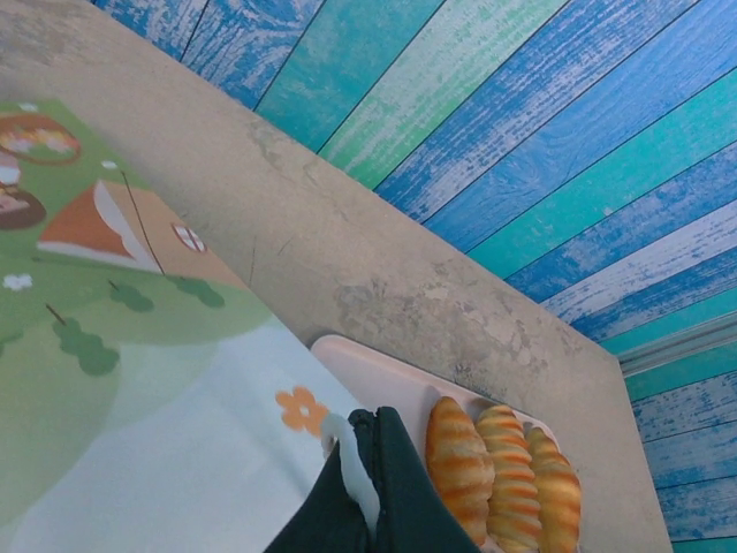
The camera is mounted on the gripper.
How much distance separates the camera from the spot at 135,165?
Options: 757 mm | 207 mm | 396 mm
396 mm
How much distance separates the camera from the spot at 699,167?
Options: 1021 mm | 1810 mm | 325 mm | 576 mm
576 mm
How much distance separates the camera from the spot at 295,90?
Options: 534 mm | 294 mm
534 mm
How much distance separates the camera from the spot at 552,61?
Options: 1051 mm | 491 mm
491 mm
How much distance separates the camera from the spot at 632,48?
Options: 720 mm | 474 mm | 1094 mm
474 mm
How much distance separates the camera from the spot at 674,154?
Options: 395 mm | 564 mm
564 mm
